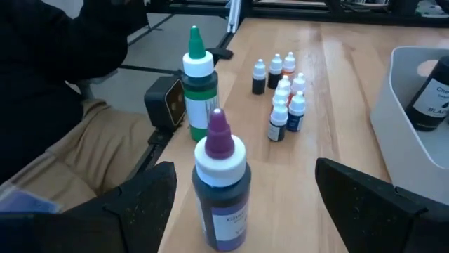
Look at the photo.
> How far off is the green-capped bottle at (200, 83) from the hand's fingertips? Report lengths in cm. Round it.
Something like 12 centimetres.
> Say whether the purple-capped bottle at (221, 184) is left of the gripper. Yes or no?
Yes.
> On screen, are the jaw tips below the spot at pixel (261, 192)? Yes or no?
No.
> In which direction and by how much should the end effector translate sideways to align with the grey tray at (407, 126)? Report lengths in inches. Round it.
6 inches right to line up with the grey tray at (407, 126).
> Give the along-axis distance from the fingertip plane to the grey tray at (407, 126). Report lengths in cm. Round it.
Around 8 centimetres forward.
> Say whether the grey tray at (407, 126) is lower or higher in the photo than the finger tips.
The grey tray at (407, 126) is higher in the photo.
